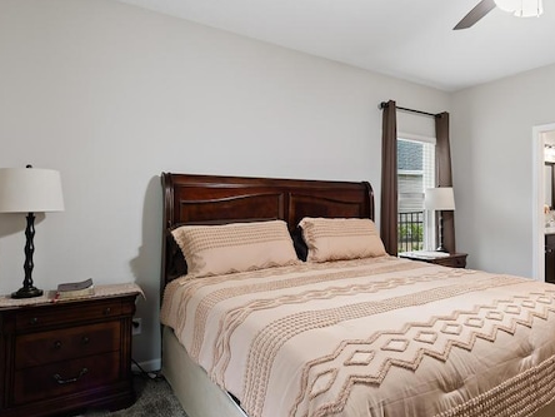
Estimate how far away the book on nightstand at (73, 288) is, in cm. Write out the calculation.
Edge pixels: (51, 294), (93, 286)
True span ≈ 25.2 cm
Apparent span = √((93 − 51)² + (294 − 286)²) = 43 px
Focal length ≈ 390 px
Distance from the camera = focal length × true span / apparent span = 390 × 25.2 / 43 = 228.6 cm
